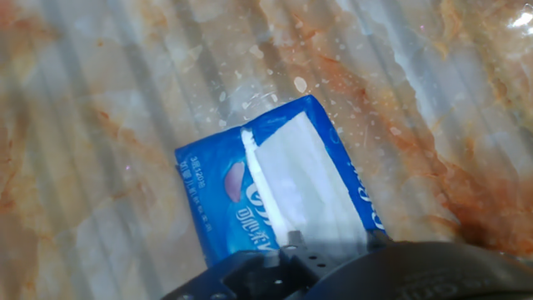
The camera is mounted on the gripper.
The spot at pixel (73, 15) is zero millimetres above the work surface.
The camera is two hundred fifty-eight millimetres above the work surface.
